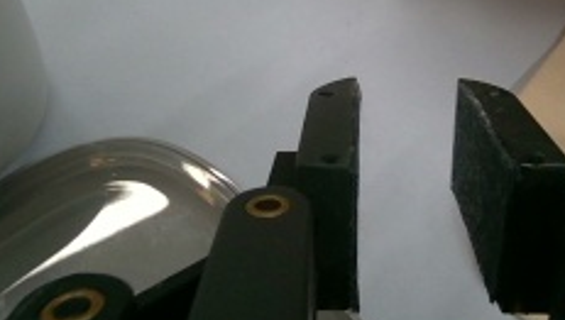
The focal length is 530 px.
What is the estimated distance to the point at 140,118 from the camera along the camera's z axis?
0.151 metres

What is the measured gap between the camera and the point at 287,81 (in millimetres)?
161

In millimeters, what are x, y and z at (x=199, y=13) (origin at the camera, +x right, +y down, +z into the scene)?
(-25, -45, 165)

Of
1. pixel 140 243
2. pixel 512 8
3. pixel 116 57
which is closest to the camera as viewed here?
pixel 140 243

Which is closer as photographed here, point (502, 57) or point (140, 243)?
point (140, 243)

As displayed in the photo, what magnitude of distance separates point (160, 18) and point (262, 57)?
0.108 ft

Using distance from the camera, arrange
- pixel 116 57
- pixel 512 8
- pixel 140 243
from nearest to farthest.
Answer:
pixel 140 243, pixel 116 57, pixel 512 8

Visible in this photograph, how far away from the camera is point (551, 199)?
0.069 metres

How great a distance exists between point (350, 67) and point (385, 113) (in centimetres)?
1.9

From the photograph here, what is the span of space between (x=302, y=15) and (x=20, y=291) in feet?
0.351

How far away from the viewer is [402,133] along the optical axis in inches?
6.24

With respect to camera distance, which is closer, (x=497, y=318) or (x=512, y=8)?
(x=497, y=318)

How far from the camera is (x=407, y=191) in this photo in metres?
0.152

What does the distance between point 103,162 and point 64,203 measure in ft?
0.043

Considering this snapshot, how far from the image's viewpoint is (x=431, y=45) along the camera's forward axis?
0.562 ft

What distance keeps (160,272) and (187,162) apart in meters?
0.029

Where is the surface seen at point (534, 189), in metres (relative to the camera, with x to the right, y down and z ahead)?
(0.034, 0.004, 0.069)

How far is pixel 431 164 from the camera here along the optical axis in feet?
0.511

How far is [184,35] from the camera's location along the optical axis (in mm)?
162

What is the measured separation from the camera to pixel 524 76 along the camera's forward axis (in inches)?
6.73

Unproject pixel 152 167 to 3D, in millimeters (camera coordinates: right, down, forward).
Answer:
(-33, 2, 144)
